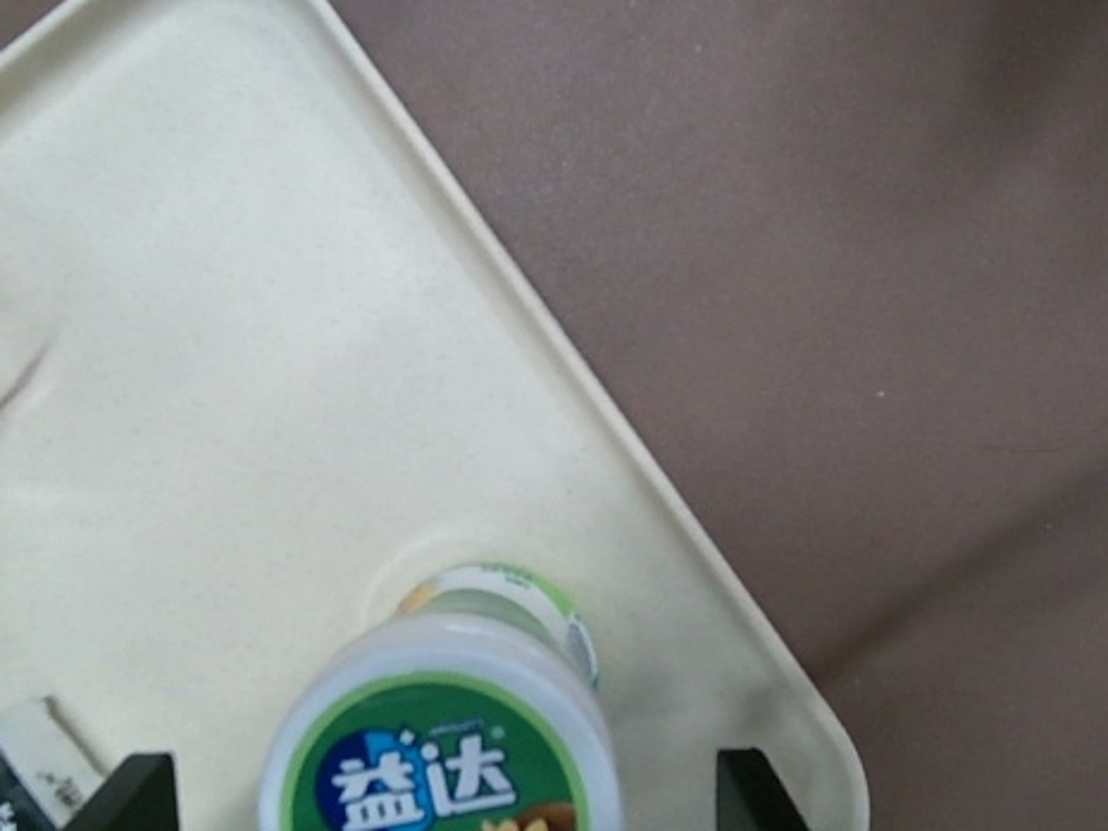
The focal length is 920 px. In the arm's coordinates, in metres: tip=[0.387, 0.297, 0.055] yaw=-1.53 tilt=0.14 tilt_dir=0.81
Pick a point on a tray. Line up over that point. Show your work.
Tray: at (244, 348)
Spot straight below the gripper: (455, 759)
Error right in the picture ≈ -0.059 m
Error up in the picture ≈ 0.074 m
Picture right, in the arm's axes = (cos(yaw), sin(yaw)) = (cos(-1.53), sin(-1.53)) = (0.041, -0.999)
Picture up, in the arm's axes = (-sin(yaw), cos(yaw)) = (0.999, 0.041)
Move = error right · picture right + error up · picture up = -0.059 · (0.041, -0.999) + 0.074 · (0.999, 0.041) = (0.072, 0.062) m
Target = tip + move = (0.387, 0.297) + (0.072, 0.062) = (0.459, 0.359) m
Length of the move = √(0.072² + 0.062²) = 0.095 m
Lined up to begin with (within 0.02 m)? 0.095 ≥ 0.02, so no
